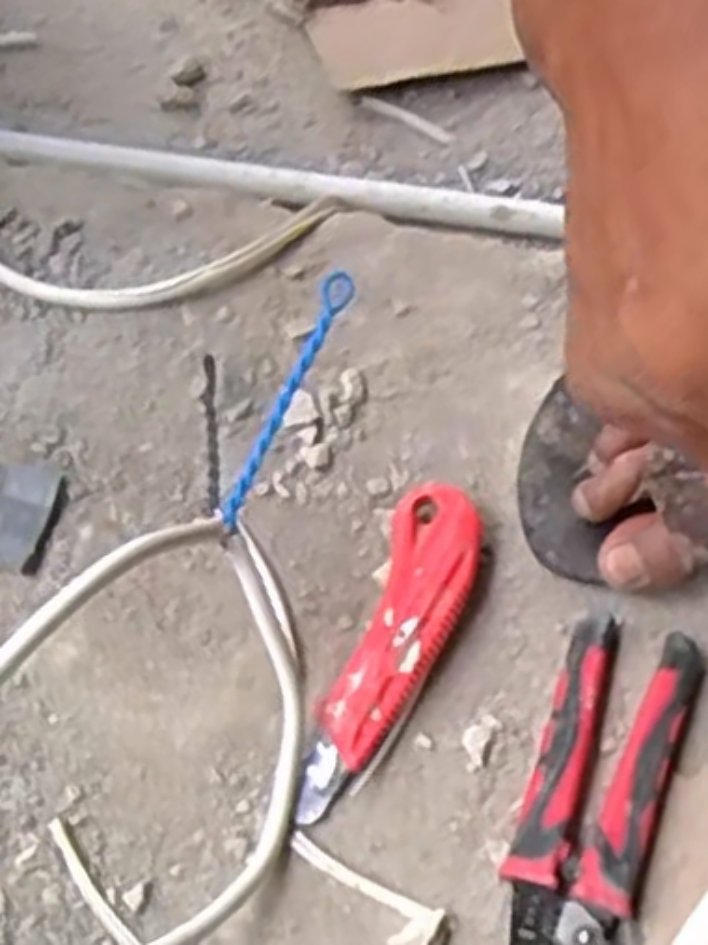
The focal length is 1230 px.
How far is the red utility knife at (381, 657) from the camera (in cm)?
54.1
